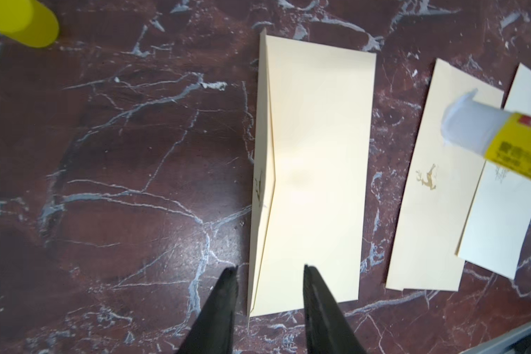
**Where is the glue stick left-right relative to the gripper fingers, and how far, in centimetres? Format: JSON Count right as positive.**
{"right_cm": 11.1}

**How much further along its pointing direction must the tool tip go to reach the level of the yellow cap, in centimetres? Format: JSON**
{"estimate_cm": 7.9}

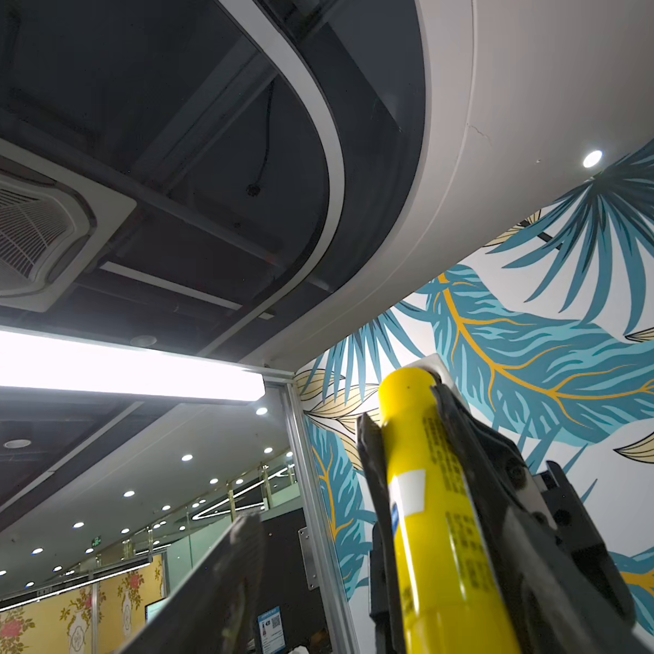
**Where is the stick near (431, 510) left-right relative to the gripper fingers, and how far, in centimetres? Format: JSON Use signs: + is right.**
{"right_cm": 1.3}

